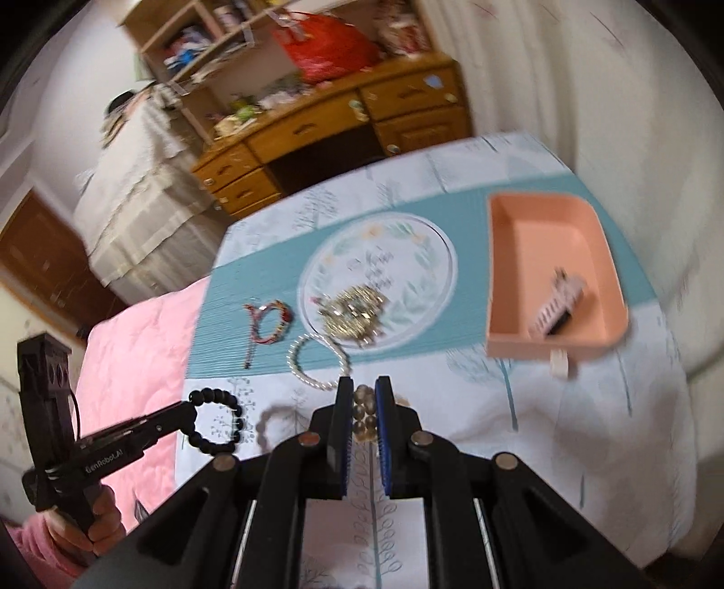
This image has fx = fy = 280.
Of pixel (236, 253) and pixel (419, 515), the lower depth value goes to pixel (419, 515).
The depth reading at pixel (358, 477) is 225 mm.
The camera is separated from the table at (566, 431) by 173 mm.
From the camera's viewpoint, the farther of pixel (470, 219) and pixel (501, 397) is pixel (470, 219).
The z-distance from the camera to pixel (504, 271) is 263 mm.
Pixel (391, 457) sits 73 mm from the camera.
